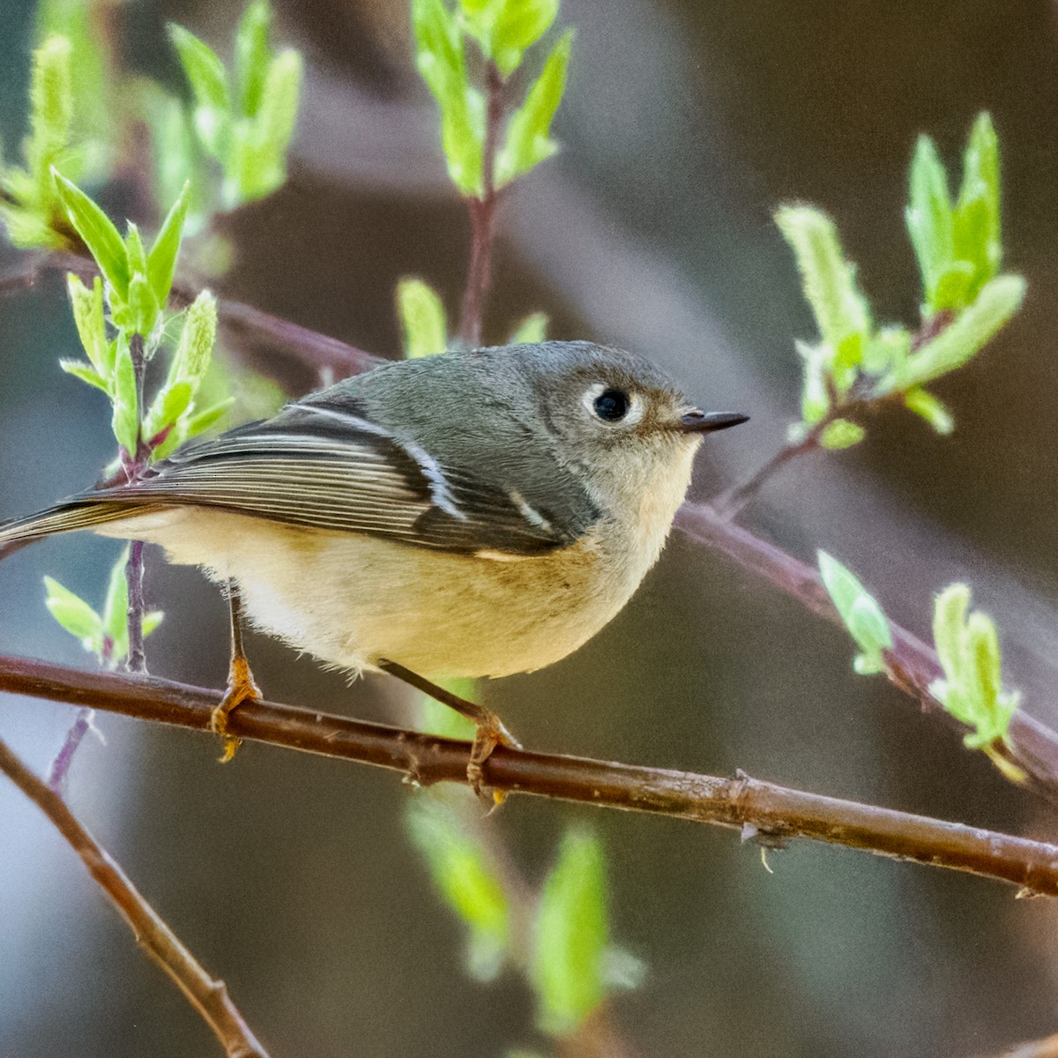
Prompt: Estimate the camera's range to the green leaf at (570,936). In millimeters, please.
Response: Roughly 190 millimeters.

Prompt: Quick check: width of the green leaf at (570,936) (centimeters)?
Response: Somewhere near 0.9 centimeters.

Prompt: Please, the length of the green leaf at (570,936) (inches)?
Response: I'd guess 0.9 inches.

